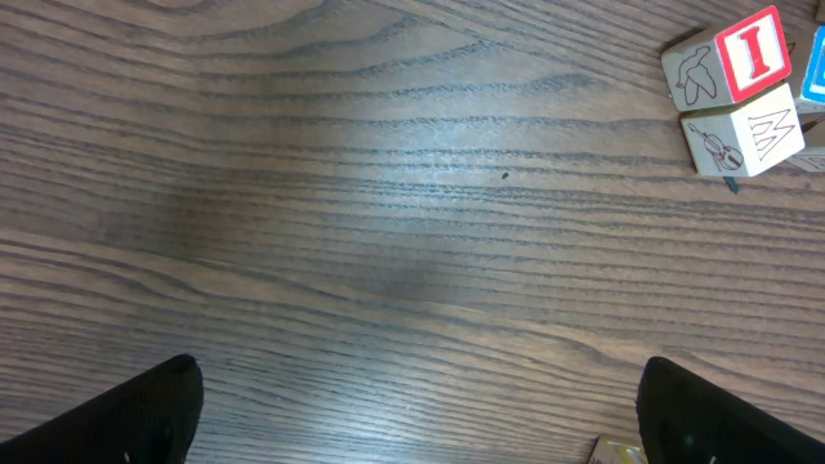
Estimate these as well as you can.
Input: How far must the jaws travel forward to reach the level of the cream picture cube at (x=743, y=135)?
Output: Something like 4.2 inches.
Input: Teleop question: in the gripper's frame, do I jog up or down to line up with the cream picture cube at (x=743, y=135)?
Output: Move the gripper up.
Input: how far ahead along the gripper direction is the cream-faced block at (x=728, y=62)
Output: About 4.5 inches.
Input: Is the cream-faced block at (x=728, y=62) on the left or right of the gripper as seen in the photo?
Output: My answer: right.
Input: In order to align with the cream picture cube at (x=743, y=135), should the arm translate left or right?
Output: The answer is right.
